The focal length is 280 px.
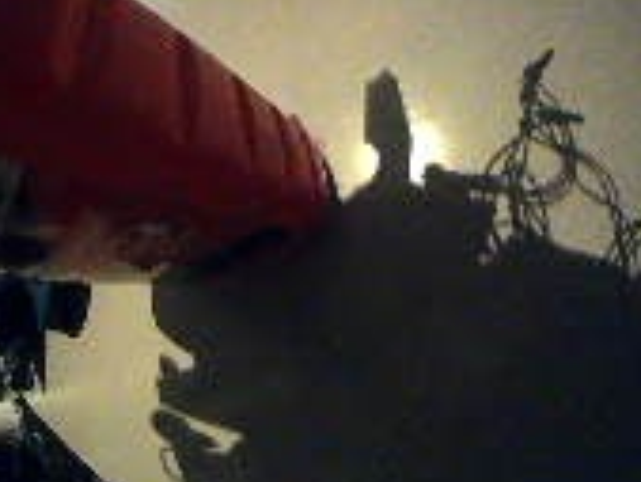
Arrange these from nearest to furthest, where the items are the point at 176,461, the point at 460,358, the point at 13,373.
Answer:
the point at 460,358
the point at 176,461
the point at 13,373

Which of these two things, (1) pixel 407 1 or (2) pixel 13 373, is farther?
(2) pixel 13 373

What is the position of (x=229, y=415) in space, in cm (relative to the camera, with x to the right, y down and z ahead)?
(-4.1, 8.7, 12.3)

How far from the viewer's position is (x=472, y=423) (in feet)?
0.30

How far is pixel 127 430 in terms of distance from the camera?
148mm

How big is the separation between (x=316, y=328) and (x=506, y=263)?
0.242 ft

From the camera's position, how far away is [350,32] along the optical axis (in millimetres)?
114

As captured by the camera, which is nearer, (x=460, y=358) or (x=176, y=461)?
(x=460, y=358)

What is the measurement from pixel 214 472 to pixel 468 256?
163 millimetres

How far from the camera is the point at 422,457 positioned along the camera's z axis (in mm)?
95

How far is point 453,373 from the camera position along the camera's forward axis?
0.10m

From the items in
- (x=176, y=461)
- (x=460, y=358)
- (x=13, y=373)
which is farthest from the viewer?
(x=13, y=373)

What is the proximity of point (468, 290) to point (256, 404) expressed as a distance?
100mm

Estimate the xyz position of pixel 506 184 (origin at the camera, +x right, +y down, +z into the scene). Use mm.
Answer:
(67, -19, 94)

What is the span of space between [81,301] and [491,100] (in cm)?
27.8

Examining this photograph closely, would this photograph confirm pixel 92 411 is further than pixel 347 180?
Yes

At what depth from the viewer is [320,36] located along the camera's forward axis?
119mm

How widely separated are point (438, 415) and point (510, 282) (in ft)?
0.17

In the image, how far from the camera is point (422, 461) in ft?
0.31

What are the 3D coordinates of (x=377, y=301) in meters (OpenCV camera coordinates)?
(0.021, 0.022, 0.106)

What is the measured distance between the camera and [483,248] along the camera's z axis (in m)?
0.10

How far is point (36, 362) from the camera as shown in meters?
0.19

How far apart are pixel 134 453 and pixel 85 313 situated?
113 millimetres
